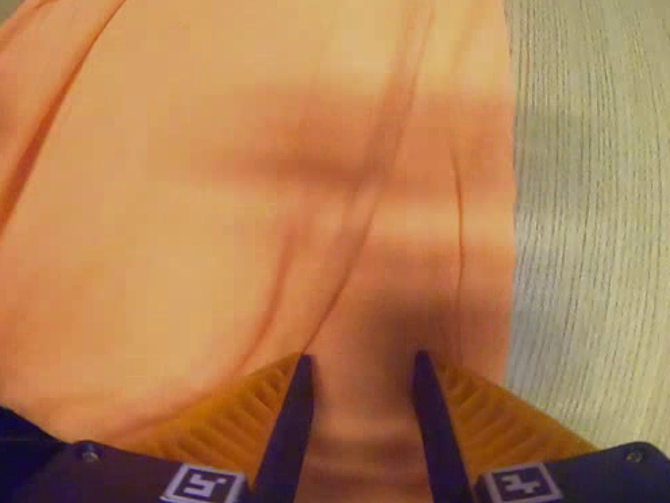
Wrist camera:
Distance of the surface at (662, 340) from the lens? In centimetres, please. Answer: Estimated at 14.1 cm.
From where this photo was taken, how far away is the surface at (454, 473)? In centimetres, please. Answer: 9.1 cm or so.
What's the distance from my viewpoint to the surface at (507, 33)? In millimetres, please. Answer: Somewhere near 168 mm.
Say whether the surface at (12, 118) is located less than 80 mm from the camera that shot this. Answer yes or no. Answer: No
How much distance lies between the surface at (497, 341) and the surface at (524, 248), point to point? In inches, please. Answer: Around 1.6 in, point to point.
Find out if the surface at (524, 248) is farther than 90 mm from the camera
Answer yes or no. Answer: Yes
